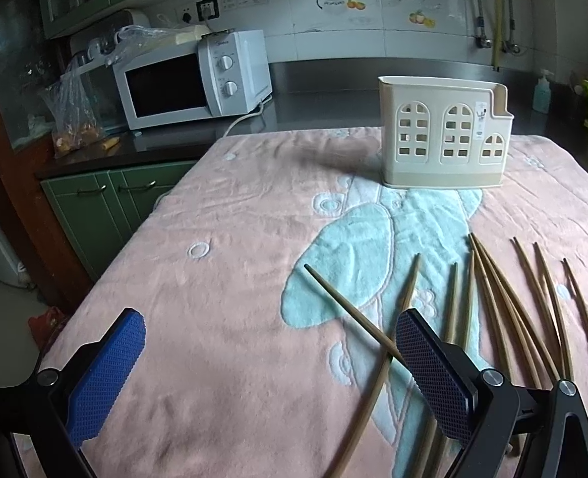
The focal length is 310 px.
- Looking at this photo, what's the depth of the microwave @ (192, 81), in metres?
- 0.769 metres
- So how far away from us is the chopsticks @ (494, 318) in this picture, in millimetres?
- 221 millimetres
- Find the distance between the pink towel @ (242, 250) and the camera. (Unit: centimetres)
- 33.3 centimetres
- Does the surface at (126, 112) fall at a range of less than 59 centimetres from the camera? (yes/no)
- No
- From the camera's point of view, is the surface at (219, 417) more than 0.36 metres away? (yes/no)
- No
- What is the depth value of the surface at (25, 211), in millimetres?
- 805 millimetres
